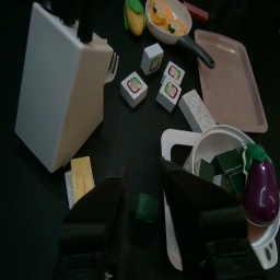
Which is further off, the white bowl at column 214, row 148 or the purple eggplant at column 262, row 186?
white bowl
Which is further off, the egg sushi at column 81, row 176 or the white knife block at column 60, row 93?
egg sushi
Which is further off, the spot at column 175, row 150 or the spot at column 174, row 47?
spot at column 174, row 47
Which is further off, the spot at column 54, row 144 or the spot at column 129, row 58?
spot at column 129, row 58
Which is further off, the spot at column 149, row 72 or the spot at column 92, row 112?
spot at column 149, row 72
How much distance separates the camera from the spot at column 269, row 141 in centimetres?
33.6
Estimate the real-world distance between the egg sushi at column 81, row 176 and the purple eggplant at column 262, row 186. Give it in centimetres.
21.7
